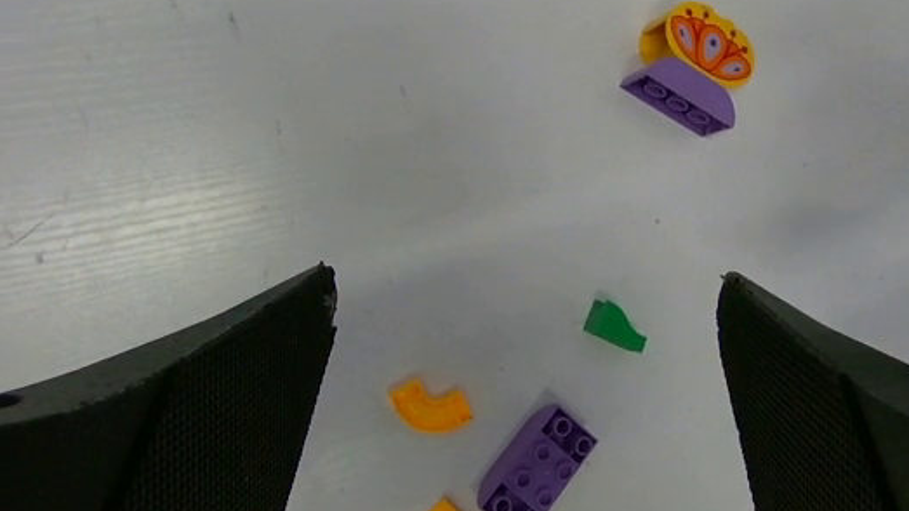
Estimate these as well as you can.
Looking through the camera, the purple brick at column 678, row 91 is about 38 centimeters away.
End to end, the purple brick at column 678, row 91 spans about 6 centimeters.
